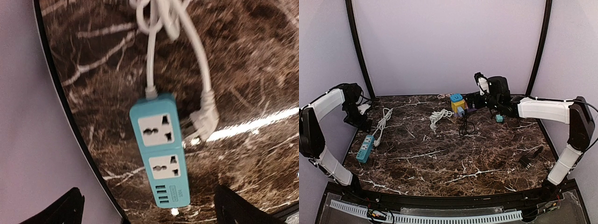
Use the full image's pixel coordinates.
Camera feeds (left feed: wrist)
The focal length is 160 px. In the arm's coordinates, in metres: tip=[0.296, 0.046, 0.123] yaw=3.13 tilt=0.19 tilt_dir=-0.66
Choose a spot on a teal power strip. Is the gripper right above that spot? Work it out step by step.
Teal power strip: pixel (160, 149)
Where the gripper would land: (160, 139)
Offset right in the image ≈ -0.001 m
Offset up in the image ≈ -0.013 m
Image right, in the arm's axes = (cos(yaw), sin(yaw)) = (cos(3.13), sin(3.13)) = (-1.000, 0.012)
Image up, in the arm's axes = (-sin(yaw), cos(yaw)) = (-0.012, -1.000)
Move = offset right × image right + offset up × image up = -0.001 × (-1.000, 0.012) + (-0.013) × (-0.012, -1.000) = (0.001, 0.013) m
New position = tip + move = (0.296, 0.046) + (0.001, 0.013) = (0.297, 0.059) m
Length of the move = √(0.001² + 0.013²) = 0.013 m
Lined up (within 0.02 m)? 0.013 < 0.02, so yes
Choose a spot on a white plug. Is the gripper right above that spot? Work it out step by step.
White plug: pixel (204, 122)
Where the gripper would land: (160, 139)
Offset right in the image ≈ 0.046 m
Offset up in the image ≈ 0.021 m
Image right, in the arm's axes = (cos(yaw), sin(yaw)) = (cos(3.13), sin(3.13)) = (-1.000, 0.012)
Image up, in the arm's axes = (-sin(yaw), cos(yaw)) = (-0.012, -1.000)
Move = offset right × image right + offset up × image up = 0.046 × (-1.000, 0.012) + 0.021 × (-0.012, -1.000) = (-0.046, -0.020) m
New position = tip + move = (0.296, 0.046) + (-0.046, -0.020) = (0.250, 0.026) m
Length of the move = √((-0.046)² + (-0.020)²) = 0.050 m
Lined up (within 0.02 m)? 0.050 ≥ 0.02, so no
